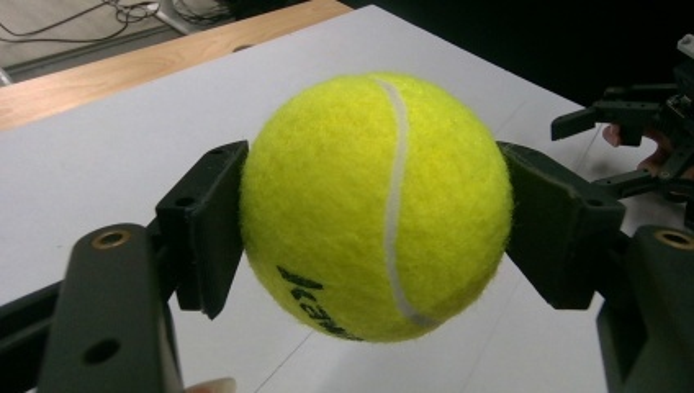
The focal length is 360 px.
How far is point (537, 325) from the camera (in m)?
0.255
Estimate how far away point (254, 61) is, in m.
0.430
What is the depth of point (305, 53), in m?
0.461
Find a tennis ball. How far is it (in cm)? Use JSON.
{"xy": [377, 200], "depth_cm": 5.8}
